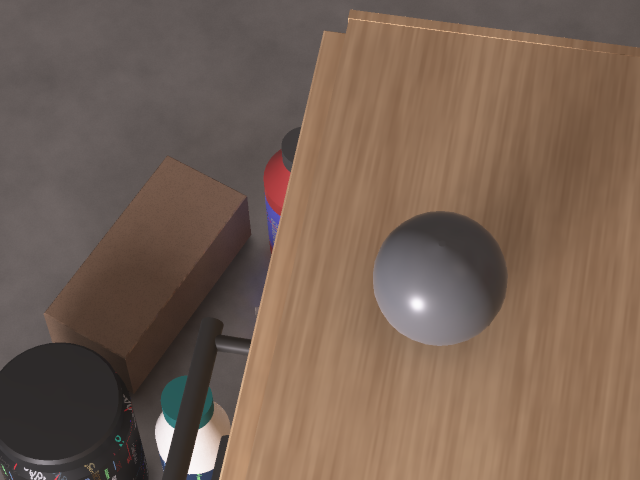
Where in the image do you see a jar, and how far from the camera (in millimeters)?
(67, 418), 1094 millimeters

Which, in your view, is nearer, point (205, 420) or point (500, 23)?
point (205, 420)

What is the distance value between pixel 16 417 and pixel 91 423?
4.4 centimetres

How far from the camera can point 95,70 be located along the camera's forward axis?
1.377m

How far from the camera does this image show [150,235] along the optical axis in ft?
4.073

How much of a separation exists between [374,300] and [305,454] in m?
0.079

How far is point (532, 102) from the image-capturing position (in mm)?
869

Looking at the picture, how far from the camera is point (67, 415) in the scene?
109.5 cm

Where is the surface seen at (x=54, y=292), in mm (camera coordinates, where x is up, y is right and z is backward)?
(-36, -181, -1280)

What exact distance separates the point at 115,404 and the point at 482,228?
0.382 metres

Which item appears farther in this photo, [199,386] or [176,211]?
[176,211]

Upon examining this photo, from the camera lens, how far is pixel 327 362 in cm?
80.2

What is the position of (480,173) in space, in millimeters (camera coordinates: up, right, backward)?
(30, 73, -850)

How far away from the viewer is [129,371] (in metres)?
1.211

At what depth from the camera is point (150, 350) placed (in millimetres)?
1228

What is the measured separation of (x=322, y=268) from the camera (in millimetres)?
826

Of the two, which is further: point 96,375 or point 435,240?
point 96,375

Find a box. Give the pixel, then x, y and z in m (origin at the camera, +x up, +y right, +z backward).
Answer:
(151, 270), at (-0.020, -0.110, -1.227)

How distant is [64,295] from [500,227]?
459 millimetres
